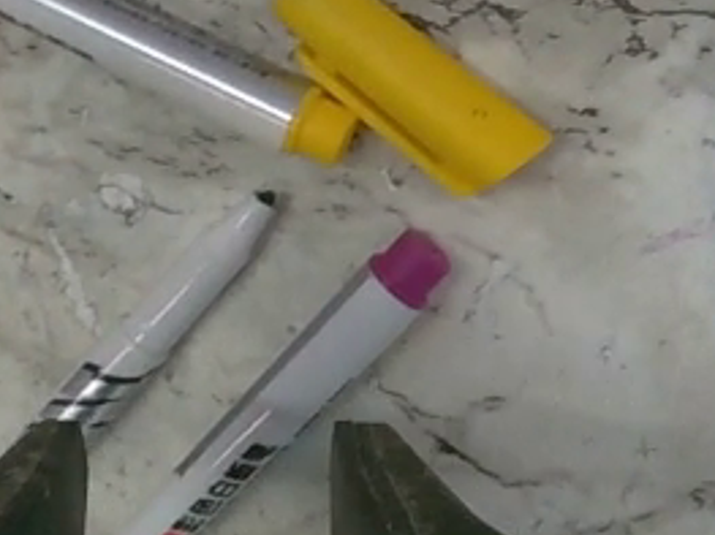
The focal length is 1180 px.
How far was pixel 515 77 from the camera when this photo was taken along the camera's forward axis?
0.168 m

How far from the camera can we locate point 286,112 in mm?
165

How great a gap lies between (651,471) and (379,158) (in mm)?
61

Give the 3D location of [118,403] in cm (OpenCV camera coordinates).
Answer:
(-3.8, 2.2, 18.4)

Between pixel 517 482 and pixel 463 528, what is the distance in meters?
0.078

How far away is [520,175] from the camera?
0.561 feet

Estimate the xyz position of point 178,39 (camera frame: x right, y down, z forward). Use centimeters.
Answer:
(-2.6, -3.2, 16.7)

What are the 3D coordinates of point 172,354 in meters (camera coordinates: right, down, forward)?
(-0.030, 0.014, 0.187)

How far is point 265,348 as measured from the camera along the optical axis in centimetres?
18.4

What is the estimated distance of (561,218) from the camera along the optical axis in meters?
0.171

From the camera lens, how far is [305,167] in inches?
6.96

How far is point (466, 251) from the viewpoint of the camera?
175 mm

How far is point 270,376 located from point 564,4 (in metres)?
0.068

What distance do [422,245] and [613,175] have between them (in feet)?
0.093

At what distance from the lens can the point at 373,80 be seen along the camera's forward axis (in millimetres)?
162

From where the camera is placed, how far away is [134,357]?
18.1 centimetres
